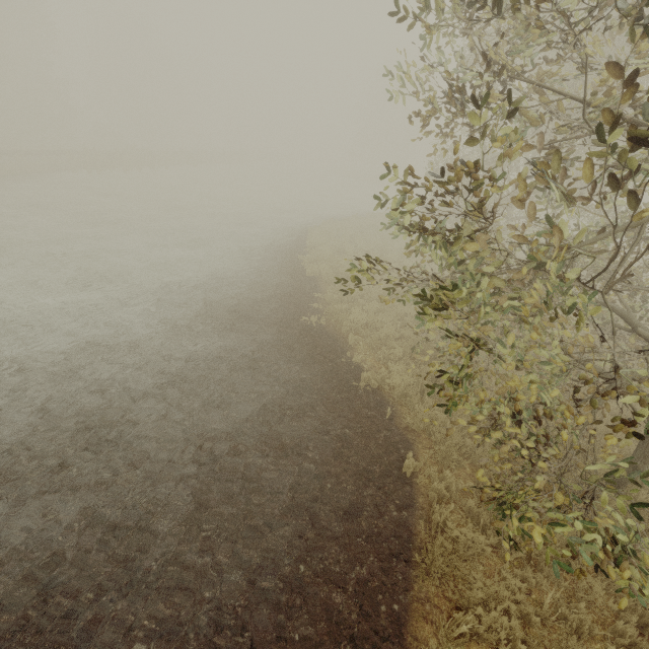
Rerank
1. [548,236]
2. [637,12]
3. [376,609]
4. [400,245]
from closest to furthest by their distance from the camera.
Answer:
[637,12]
[548,236]
[376,609]
[400,245]

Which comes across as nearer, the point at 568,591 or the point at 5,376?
the point at 568,591

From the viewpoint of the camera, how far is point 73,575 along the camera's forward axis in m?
3.95

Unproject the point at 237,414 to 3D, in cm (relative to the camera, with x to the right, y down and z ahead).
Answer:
(-173, 179, 646)

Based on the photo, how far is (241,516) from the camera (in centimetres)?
477

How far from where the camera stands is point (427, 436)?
255 inches

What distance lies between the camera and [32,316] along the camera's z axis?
28.2 ft

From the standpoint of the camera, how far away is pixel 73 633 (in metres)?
3.52

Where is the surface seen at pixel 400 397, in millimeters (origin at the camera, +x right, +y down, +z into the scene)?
(1700, 1631, 7301)

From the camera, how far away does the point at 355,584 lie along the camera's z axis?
419 cm

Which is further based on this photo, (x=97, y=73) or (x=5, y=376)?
(x=97, y=73)

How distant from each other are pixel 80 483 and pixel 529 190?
269 inches

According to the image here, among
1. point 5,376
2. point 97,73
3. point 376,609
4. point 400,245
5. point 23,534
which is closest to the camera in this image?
point 376,609

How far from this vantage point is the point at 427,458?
6.02 m

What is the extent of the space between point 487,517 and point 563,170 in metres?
4.69

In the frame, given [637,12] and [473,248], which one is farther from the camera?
[473,248]

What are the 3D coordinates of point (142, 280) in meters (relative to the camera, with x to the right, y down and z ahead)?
(-6.29, -1.52, 11.21)

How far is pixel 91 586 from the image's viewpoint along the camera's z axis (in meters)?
3.88
